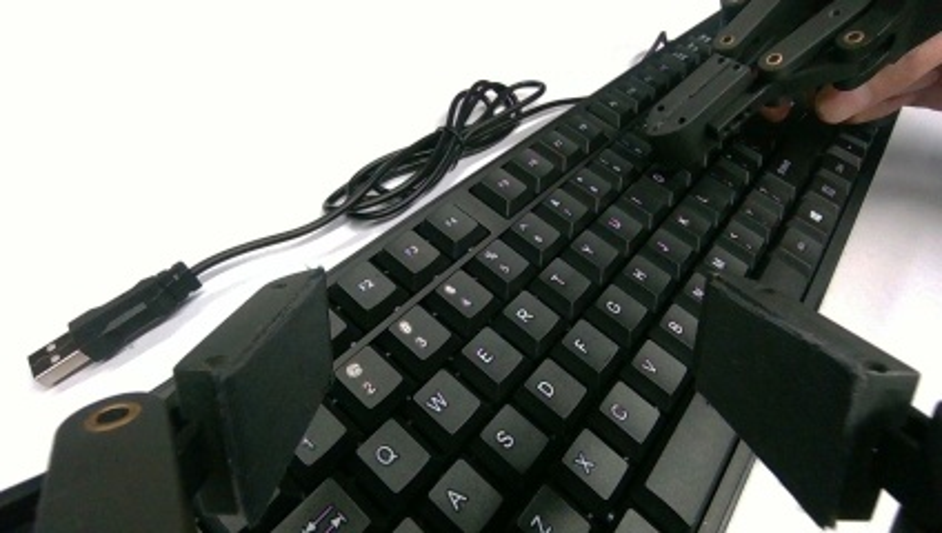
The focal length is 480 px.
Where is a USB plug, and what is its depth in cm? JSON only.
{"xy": [116, 323], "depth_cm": 13.6}
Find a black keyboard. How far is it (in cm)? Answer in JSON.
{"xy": [514, 416], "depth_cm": 12.5}
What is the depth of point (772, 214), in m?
0.20
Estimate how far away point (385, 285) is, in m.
0.14
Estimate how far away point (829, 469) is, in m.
0.06
